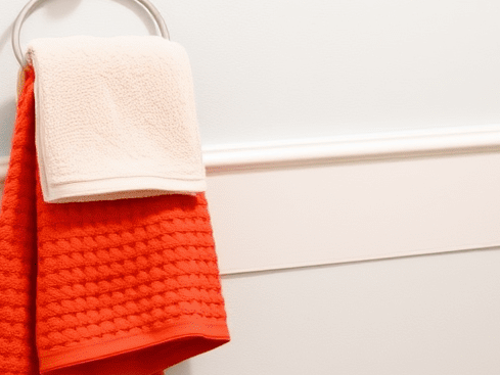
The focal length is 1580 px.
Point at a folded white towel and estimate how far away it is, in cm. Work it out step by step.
Location: (116, 119)
Opposite edges: (29, 46), (203, 189)
Apparent size = sqrt((203 - 29)^2 + (189 - 46)^2) = 225 px
True size: about 24.2 cm
Depth = focal length * true size / apparent size = 1580 * 24.2 / 225 = 169.9 cm
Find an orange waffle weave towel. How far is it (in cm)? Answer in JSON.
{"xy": [89, 290], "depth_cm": 168.3}
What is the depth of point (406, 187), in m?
1.927
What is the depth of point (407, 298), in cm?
194.4
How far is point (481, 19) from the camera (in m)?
1.970
